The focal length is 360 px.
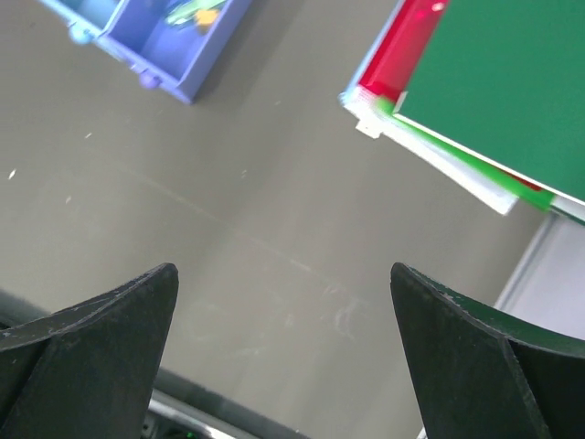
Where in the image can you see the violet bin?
[184, 64]

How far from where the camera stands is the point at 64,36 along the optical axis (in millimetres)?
368

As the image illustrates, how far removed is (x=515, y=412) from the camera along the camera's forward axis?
0.07 metres

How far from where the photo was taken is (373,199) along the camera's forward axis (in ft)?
1.35

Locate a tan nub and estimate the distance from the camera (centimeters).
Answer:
(208, 15), 34.4 centimeters

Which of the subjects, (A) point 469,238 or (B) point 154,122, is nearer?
(B) point 154,122

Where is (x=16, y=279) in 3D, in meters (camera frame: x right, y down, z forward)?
(-0.301, 0.062, 0.387)

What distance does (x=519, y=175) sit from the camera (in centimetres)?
37.6

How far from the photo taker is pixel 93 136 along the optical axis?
0.38 metres

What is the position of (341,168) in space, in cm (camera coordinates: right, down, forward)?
(5.5, -6.1, 40.4)

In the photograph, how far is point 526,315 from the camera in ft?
1.49

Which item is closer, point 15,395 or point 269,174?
point 15,395

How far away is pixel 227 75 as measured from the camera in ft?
1.26

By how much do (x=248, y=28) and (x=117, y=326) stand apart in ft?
1.22

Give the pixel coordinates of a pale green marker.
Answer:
(185, 12)

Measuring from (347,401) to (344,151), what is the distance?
29.8cm

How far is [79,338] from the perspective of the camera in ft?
0.26

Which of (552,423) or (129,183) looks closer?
(552,423)

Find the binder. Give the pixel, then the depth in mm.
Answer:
[498,87], 374 mm

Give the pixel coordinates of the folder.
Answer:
(407, 47)

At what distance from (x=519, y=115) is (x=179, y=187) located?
0.37 m

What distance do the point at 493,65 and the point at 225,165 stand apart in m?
0.30
